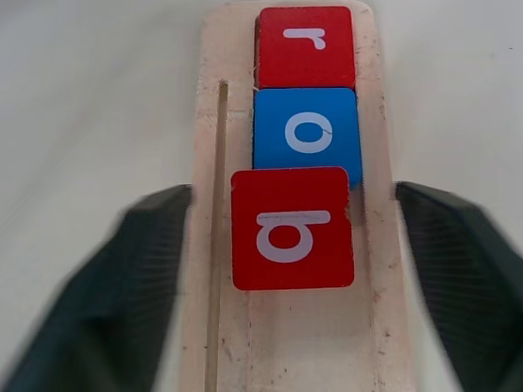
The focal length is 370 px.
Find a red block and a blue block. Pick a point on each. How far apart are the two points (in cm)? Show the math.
Red block: pixel (292, 226), depth ~ 9.6 cm
Blue block: pixel (306, 127), depth ~ 11.0 cm
Offset across the image ~ 2.7 cm
Depth offset = 11.0 - 9.6 = 1.4 cm
Straight-line distance = sqrt(offset across the image**2 + depth offset**2) = sqrt(2.7**2 + 1.4**2) = 3.0 cm
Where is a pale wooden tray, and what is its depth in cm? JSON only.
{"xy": [311, 340], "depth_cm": 10.0}
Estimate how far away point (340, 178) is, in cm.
9.9
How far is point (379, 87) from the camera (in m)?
0.123
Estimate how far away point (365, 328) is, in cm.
10.0
